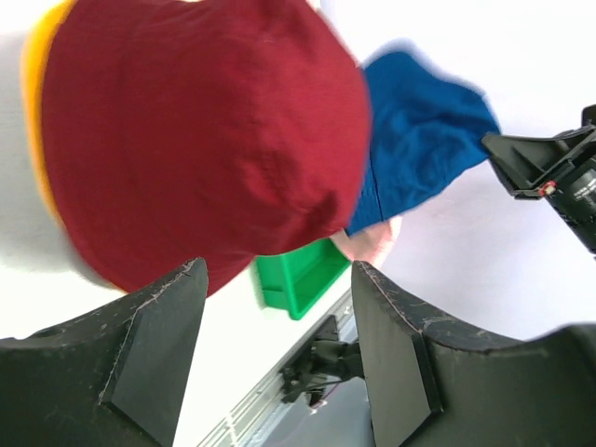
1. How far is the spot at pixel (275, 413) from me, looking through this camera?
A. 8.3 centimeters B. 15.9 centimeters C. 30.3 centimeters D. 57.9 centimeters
D.
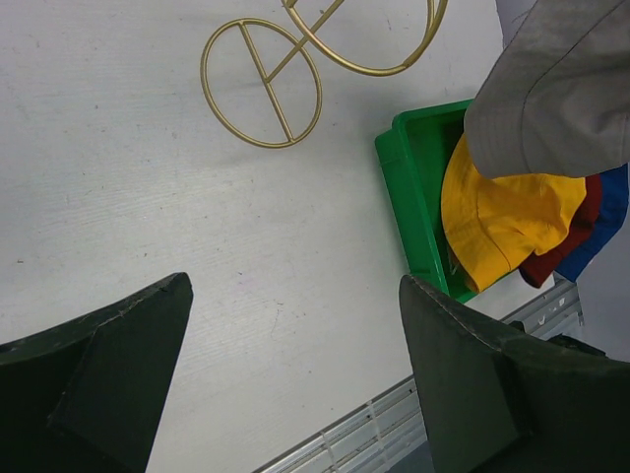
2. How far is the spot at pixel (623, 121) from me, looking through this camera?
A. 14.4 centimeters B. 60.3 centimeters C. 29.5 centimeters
C.
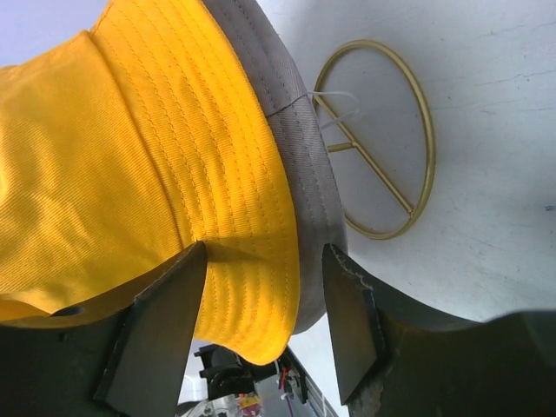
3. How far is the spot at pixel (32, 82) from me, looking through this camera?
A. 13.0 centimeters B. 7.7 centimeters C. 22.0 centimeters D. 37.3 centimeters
A.
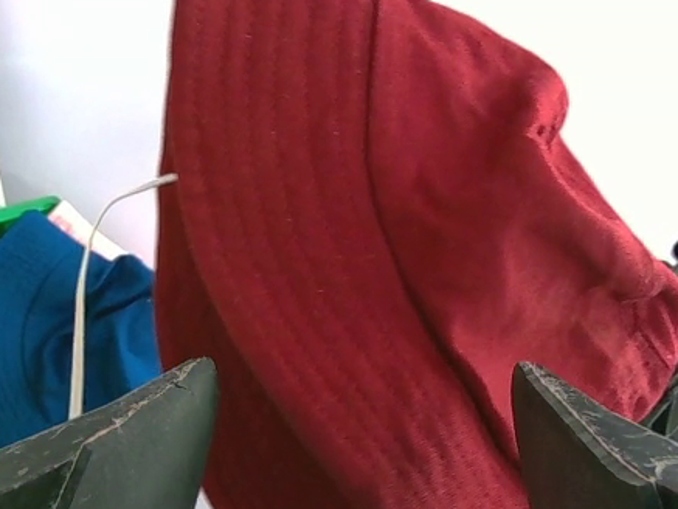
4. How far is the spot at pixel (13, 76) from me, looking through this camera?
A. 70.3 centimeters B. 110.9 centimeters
A.
